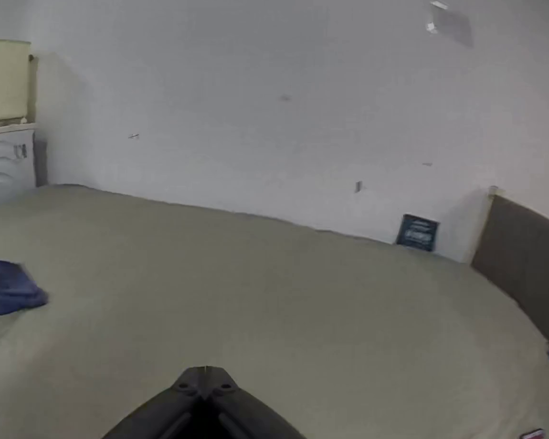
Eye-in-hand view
the point at (x=203, y=292) minus the point at (x=180, y=398) depth - 42.3 centimeters
deeper of the point at (x=70, y=299) and the point at (x=35, y=424) - The point at (x=70, y=299)
distance from camera to the point at (x=65, y=361) - 25.2 centimeters
measured depth of the point at (x=435, y=332) - 49.9 centimeters
